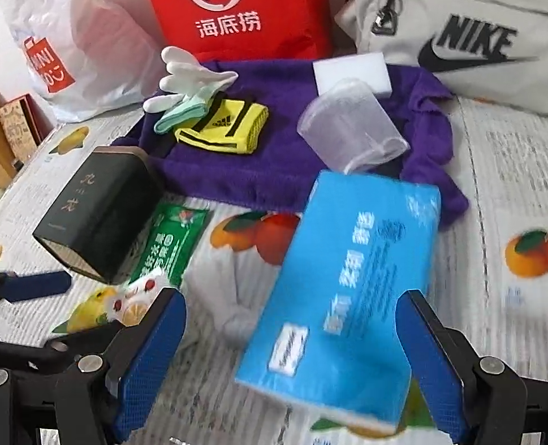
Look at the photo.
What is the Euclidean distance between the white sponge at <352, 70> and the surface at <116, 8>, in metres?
around 0.374 metres
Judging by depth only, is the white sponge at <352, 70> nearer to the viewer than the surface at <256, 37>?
yes
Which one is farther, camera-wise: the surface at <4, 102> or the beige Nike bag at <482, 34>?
the surface at <4, 102>
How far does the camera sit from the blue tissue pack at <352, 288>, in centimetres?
around 18.2 centimetres
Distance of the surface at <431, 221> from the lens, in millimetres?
around 199 millimetres
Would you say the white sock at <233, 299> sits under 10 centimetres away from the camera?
no
